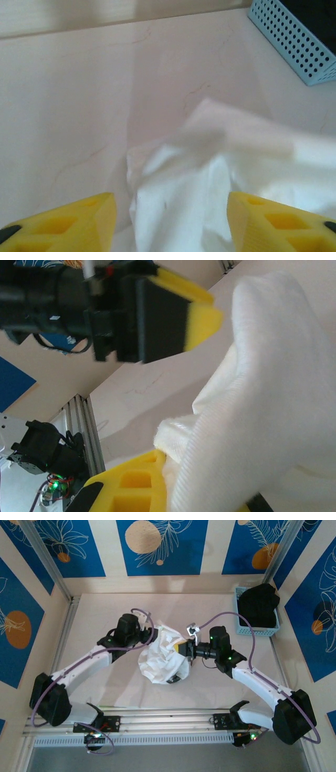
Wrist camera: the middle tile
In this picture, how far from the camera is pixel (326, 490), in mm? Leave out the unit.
222
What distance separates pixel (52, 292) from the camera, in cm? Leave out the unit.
15.8
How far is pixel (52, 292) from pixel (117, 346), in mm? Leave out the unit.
68
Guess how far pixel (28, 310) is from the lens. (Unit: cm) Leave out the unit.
16.3
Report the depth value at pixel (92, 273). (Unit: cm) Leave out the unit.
14.7
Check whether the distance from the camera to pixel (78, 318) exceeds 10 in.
Nope.
